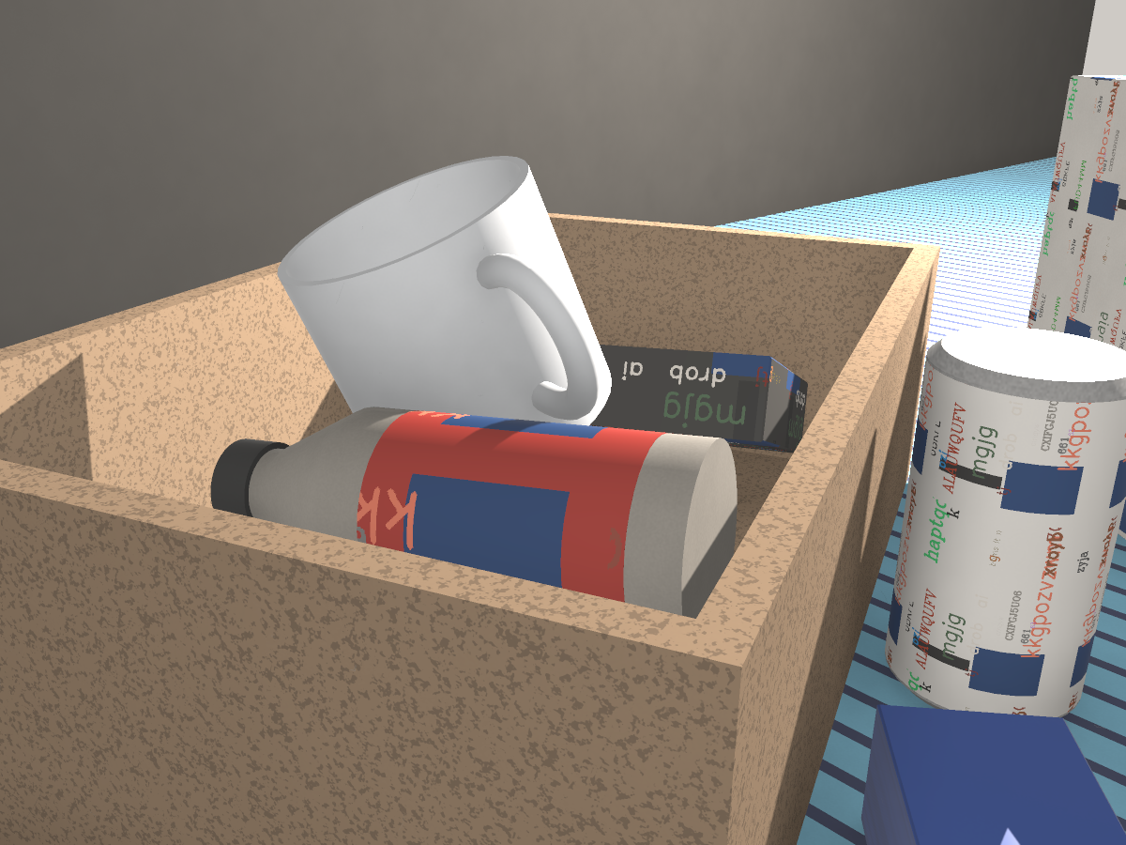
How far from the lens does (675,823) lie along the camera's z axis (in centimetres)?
18.8

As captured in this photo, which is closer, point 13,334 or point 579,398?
point 579,398

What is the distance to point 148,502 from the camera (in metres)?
0.227

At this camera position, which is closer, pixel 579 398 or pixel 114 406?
pixel 579 398

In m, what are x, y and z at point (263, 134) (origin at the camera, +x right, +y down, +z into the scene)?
(-0.223, -0.214, 0.771)

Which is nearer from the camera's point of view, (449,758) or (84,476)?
(449,758)

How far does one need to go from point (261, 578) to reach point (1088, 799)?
0.674 feet

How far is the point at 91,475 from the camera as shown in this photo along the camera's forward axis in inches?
14.11

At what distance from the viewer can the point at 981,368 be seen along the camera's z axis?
1.031 feet

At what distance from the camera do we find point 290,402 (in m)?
0.455

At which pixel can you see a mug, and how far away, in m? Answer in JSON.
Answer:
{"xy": [450, 300], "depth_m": 0.314}

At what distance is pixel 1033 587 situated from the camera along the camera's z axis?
1.060ft

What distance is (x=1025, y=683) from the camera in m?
0.336

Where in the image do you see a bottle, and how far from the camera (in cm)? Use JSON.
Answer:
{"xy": [507, 499], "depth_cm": 27.2}

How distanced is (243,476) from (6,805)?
0.355ft

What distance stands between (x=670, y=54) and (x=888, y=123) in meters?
0.477

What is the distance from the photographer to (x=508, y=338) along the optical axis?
1.068 ft

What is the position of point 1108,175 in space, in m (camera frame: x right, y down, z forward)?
(0.250, -0.113, 0.476)

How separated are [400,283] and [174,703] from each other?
0.134m
